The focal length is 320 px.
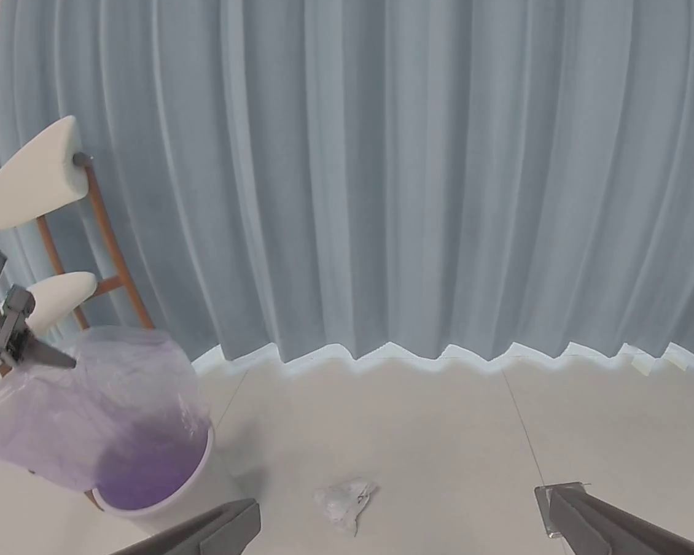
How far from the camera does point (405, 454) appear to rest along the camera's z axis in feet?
1.99

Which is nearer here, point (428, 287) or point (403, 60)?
point (403, 60)

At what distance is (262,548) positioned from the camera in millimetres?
460

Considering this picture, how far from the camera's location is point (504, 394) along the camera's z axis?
70.8 centimetres

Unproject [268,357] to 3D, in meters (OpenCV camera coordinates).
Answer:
(-0.264, 0.252, 1.026)

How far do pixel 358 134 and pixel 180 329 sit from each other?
0.77 meters

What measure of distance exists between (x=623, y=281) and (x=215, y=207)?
108.2 cm

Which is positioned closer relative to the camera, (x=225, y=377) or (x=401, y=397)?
(x=401, y=397)

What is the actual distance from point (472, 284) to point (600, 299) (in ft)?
1.22

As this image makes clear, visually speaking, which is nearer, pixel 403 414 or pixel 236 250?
pixel 403 414

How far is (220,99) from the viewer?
0.74 metres

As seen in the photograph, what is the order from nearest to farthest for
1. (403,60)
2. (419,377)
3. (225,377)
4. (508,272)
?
(403,60) < (508,272) < (419,377) < (225,377)

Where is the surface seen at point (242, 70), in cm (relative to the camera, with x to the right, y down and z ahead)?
(-23.1, -44.2, 63.9)

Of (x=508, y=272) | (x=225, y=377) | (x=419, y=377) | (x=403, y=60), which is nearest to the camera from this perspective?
(x=403, y=60)

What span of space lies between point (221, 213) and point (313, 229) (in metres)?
0.25

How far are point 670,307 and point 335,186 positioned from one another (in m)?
0.97

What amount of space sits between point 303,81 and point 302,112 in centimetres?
7.0

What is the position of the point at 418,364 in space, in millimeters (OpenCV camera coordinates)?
(204, 249, 879)

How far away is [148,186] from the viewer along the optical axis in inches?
32.07

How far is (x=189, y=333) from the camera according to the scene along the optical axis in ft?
3.22

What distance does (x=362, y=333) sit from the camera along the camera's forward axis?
88.1 centimetres

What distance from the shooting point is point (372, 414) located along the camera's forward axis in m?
0.73

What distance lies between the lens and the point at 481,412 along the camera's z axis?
0.67m
